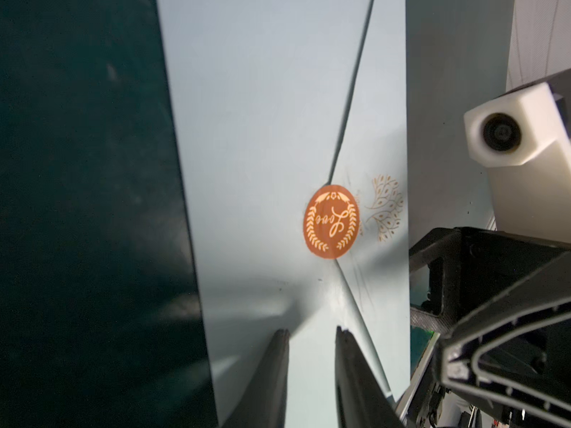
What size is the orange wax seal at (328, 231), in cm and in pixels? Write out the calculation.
True size ≈ 2.9 cm
Edges: (321, 256), (342, 186)
Size in the image = √((342 − 321)² + (256 − 186)²) = 73 px
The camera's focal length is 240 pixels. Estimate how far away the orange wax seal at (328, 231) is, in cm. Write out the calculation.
Depth = focal length × true size ÷ size in the image = 240 × 2.9 ÷ 73 = 9.5 cm
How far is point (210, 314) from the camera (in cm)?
7.0
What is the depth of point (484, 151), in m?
0.123
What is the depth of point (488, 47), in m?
0.257
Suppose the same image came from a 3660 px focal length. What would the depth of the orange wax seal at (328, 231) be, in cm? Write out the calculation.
Depth = focal length × true size ÷ size in the image = 3660 × 2.9 ÷ 73 = 145.4 cm
